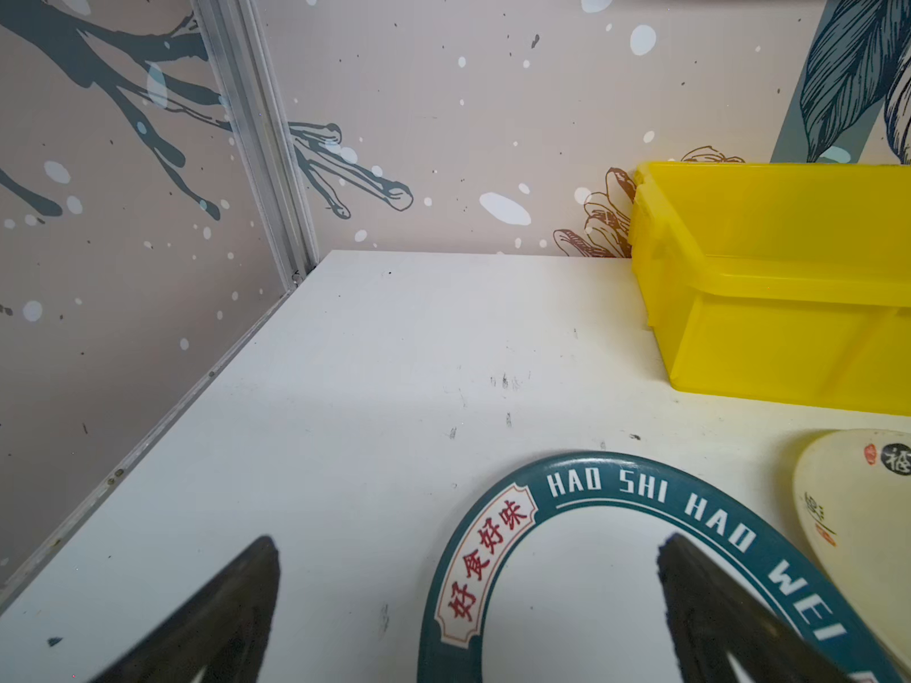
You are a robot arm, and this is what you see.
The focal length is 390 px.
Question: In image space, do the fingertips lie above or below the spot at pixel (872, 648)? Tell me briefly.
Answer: In the photo, the fingertips are above the spot at pixel (872, 648).

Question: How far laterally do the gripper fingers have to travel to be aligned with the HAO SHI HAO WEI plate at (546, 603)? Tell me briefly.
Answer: 3.8 centimeters right, approximately.

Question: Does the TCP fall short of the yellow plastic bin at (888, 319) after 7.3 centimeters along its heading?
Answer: Yes

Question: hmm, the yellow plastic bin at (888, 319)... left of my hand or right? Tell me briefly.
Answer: Right, I think.

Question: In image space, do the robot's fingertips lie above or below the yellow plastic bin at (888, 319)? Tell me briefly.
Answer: In the photo, the robot's fingertips are below the yellow plastic bin at (888, 319).

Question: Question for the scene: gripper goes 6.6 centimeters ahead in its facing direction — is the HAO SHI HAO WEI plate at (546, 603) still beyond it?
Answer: No

